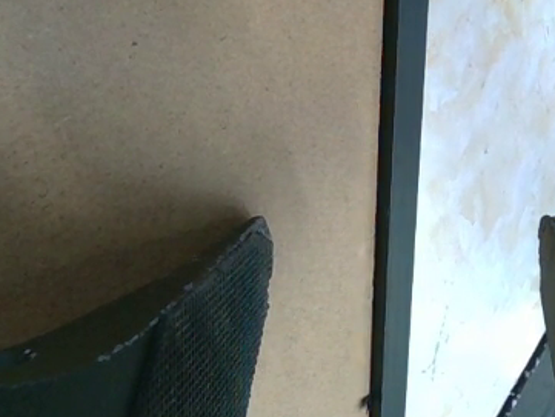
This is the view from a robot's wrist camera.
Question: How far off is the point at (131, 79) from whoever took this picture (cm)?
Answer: 12.4 cm from the camera.

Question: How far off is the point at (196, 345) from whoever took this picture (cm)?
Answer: 10.4 cm from the camera.

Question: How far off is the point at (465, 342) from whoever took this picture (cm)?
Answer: 28.5 cm from the camera.

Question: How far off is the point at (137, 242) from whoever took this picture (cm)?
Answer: 13.6 cm from the camera.

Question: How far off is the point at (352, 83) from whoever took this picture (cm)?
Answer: 16.8 cm from the camera.

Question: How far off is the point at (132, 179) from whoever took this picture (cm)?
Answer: 13.1 cm from the camera.

